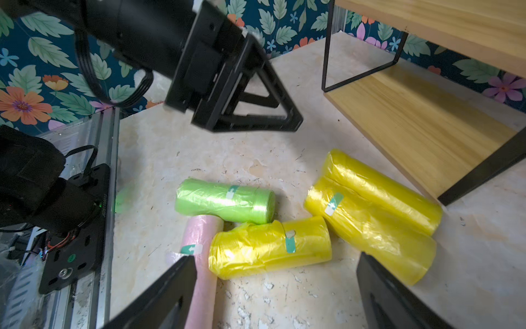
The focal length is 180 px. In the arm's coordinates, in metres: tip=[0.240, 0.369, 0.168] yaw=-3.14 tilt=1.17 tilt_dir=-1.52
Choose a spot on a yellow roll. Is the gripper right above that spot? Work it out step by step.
Yellow roll: pixel (270, 250)
Where the gripper would land: (287, 300)
Offset right in the image ≈ -0.015 m
Offset up in the image ≈ 0.038 m
Image right, in the arm's axes = (cos(yaw), sin(yaw)) = (cos(-3.14), sin(-3.14)) = (-1.000, -0.002)
Image up, in the arm's axes = (-sin(yaw), cos(yaw)) = (0.002, -1.000)
Move = offset right × image right + offset up × image up = -0.015 × (-1.000, -0.002) + 0.038 × (0.002, -1.000) = (0.015, -0.038) m
Target = tip + move = (0.240, 0.369) + (0.015, -0.038) = (0.255, 0.331) m
Length of the move = √(0.015² + (-0.038)²) = 0.041 m
Lined up (within 0.02 m)? 0.041 ≥ 0.02, so no
